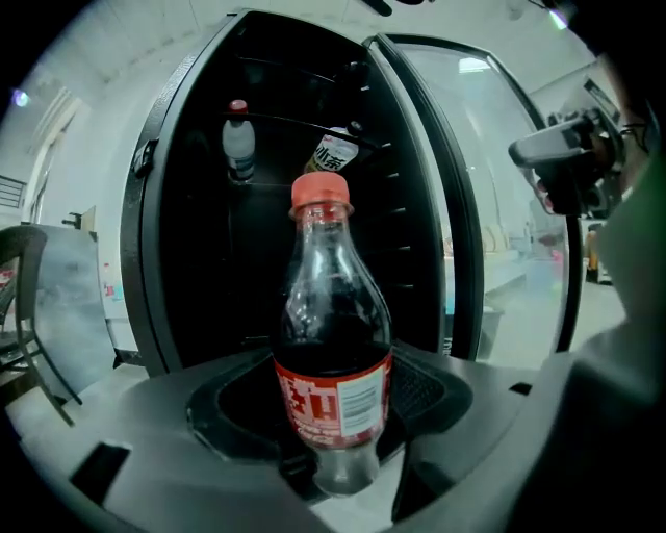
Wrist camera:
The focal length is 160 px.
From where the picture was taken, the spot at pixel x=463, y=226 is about 18 cm away.
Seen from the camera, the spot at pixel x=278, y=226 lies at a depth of 40 cm.
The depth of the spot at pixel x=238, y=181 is 33 cm.
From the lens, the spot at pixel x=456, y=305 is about 20 cm away.
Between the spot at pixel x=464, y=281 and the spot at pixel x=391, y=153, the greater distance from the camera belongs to the spot at pixel x=391, y=153.
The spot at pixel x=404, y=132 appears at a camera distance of 22 cm.
